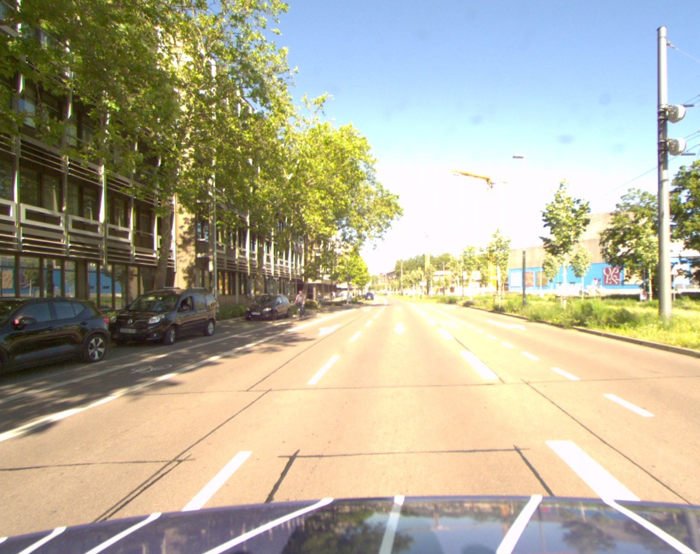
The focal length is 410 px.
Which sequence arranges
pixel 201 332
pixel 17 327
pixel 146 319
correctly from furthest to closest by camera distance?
1. pixel 201 332
2. pixel 146 319
3. pixel 17 327

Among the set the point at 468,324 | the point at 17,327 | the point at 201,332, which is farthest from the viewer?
the point at 468,324

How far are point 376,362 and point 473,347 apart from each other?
3284 millimetres

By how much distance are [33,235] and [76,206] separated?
16.1 feet

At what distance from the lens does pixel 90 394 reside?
26.0 ft

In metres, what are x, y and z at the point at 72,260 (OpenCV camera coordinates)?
(-14.31, -0.84, 23.52)

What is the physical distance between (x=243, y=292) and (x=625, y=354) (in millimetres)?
35407

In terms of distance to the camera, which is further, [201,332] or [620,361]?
[201,332]

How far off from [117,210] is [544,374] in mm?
28255

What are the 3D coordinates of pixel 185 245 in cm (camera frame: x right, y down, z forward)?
(-1155, -223, 3124)

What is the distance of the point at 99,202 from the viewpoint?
24047 mm

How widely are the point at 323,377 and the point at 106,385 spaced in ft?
14.2

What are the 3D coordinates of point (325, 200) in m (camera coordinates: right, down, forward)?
(-1.36, -5.06, 27.62)

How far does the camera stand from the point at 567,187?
17.3 meters

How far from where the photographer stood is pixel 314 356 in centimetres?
1094

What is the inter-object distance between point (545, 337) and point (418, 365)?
614 centimetres

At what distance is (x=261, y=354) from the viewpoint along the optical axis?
11.5 meters

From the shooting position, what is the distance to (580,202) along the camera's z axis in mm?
17339

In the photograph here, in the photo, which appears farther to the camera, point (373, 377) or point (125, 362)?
point (125, 362)

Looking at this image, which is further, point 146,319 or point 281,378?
point 146,319

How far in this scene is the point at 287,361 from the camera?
33.5 feet

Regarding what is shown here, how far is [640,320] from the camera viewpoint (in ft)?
36.3

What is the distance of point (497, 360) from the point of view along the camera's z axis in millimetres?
9091
